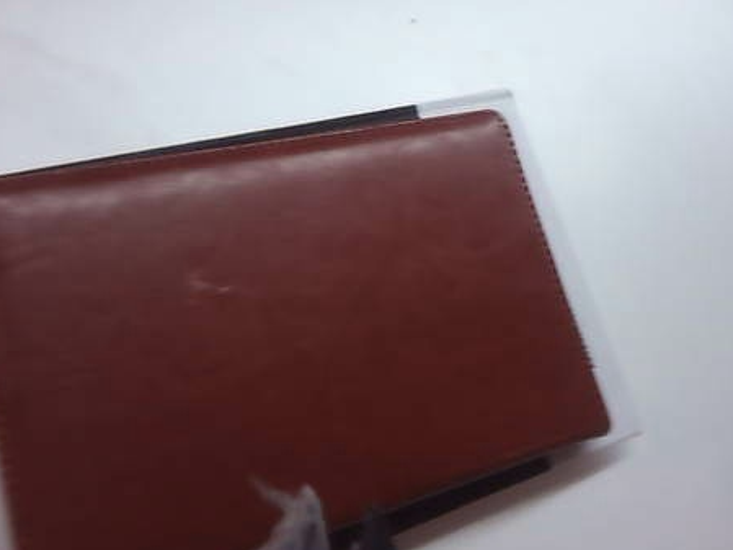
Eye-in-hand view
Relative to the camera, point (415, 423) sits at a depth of 28 cm.
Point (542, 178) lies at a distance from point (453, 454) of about 16 cm.
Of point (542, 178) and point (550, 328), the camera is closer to point (550, 328).
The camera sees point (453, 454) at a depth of 28 cm.
